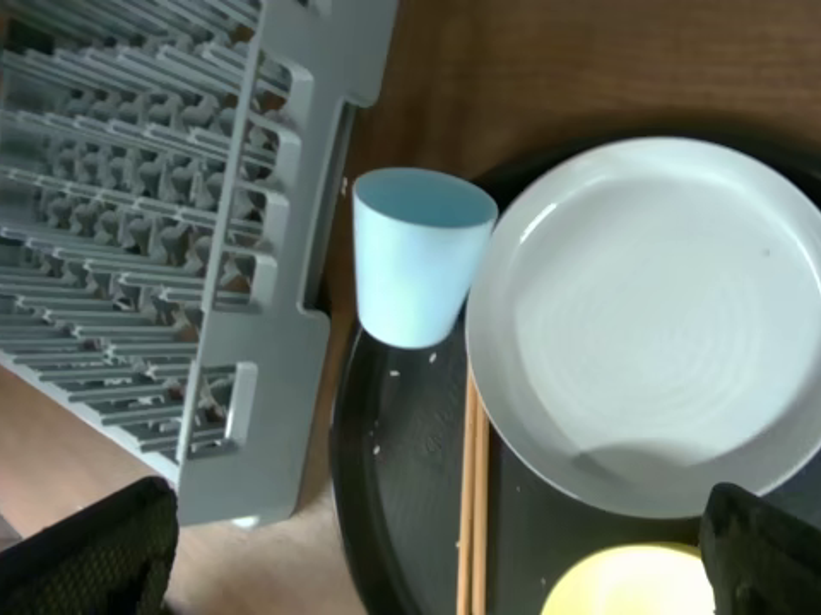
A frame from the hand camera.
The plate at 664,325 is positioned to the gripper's right.
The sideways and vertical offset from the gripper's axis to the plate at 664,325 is 11.6 centimeters right and 5.6 centimeters down.
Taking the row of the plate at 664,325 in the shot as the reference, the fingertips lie below it.
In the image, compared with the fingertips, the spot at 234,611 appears lower.
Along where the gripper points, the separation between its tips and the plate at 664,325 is 18.3 centimeters.
